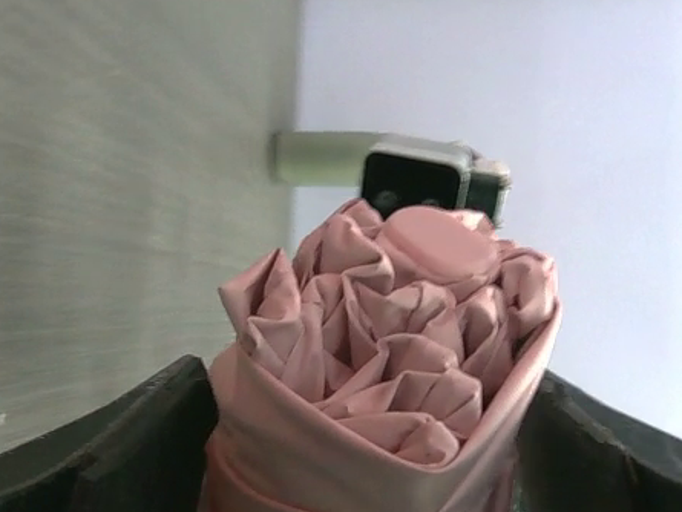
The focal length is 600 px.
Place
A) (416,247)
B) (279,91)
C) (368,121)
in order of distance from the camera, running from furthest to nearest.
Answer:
(368,121) > (279,91) > (416,247)

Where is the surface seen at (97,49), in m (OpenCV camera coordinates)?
(-0.132, -0.112, 0.343)

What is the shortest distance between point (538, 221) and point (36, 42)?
62.7cm

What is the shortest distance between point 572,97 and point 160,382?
783 millimetres

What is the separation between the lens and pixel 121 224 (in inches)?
14.50

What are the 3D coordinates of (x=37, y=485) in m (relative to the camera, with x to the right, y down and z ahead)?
(-0.036, 0.027, 0.072)

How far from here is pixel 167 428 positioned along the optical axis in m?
0.113

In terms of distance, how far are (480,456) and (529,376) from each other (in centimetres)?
1.6

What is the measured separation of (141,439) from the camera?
0.100m

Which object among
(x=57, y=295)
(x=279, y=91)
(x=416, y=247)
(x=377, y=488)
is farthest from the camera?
(x=279, y=91)

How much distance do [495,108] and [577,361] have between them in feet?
1.141

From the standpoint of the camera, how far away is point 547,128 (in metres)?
0.787

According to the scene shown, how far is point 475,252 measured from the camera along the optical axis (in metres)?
0.105

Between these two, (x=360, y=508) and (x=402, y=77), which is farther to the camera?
(x=402, y=77)

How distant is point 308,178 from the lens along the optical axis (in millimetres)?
690

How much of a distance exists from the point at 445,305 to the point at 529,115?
29.84 inches

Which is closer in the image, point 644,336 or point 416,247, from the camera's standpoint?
point 416,247

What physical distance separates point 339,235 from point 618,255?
0.742 meters

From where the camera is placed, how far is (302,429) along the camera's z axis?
8.4 cm

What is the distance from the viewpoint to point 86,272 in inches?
13.09

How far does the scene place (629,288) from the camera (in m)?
0.749

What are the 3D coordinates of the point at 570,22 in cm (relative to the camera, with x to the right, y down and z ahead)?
(30.5, -30.9, 79.9)

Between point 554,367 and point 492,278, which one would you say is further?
point 554,367
